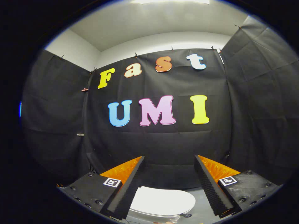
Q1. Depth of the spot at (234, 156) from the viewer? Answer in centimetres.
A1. 61.3

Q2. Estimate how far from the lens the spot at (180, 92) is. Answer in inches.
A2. 35.9

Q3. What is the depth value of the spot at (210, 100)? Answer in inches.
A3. 32.0

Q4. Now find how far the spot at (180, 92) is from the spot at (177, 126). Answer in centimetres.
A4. 35.6

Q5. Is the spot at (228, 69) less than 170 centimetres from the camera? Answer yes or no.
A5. yes

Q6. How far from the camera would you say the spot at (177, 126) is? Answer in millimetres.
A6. 856

